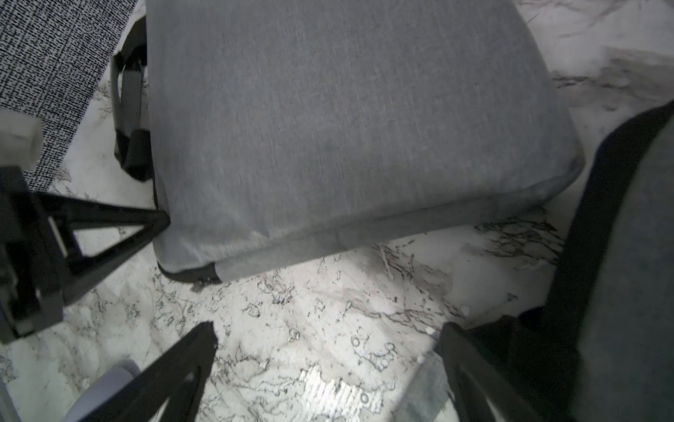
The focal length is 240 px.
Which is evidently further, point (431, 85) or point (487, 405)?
point (431, 85)

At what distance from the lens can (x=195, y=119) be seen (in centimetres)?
17.8

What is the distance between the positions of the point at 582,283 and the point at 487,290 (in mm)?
52

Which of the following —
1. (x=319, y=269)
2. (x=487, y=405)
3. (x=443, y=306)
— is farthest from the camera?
(x=319, y=269)

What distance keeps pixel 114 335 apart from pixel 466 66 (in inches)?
14.15

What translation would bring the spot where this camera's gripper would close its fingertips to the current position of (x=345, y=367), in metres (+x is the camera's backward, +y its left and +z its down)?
(-0.065, -0.009, 0.049)

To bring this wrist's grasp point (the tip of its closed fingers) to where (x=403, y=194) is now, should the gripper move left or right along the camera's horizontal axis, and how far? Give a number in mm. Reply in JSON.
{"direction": "right", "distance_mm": 39}

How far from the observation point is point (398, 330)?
0.154 metres

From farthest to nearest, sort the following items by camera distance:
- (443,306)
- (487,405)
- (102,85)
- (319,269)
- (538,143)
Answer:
(102,85), (319,269), (443,306), (538,143), (487,405)

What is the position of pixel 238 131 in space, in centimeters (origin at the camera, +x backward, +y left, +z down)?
(-16.3, 6.3, -4.9)

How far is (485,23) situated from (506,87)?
3.6 centimetres

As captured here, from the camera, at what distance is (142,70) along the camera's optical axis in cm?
28.6

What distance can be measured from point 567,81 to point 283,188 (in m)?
0.185

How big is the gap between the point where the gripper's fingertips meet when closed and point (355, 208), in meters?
0.068

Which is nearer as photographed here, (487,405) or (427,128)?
(487,405)

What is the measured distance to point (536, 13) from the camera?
0.512ft

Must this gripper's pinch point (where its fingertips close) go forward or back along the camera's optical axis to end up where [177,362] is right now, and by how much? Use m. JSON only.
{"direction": "back", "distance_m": 0.021}

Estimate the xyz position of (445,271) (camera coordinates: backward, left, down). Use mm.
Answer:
(-151, -74, 38)

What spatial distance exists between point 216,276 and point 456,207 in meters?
0.168

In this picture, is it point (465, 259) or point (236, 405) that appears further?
point (236, 405)

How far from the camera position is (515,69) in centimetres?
12.2

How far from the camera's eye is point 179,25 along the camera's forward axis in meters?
0.200

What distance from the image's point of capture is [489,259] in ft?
0.475

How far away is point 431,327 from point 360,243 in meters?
0.066

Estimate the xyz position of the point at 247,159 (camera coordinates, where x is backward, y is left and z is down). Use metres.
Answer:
(-0.159, 0.056, -0.031)

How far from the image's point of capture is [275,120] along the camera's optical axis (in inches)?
6.08

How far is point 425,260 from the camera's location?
0.157m
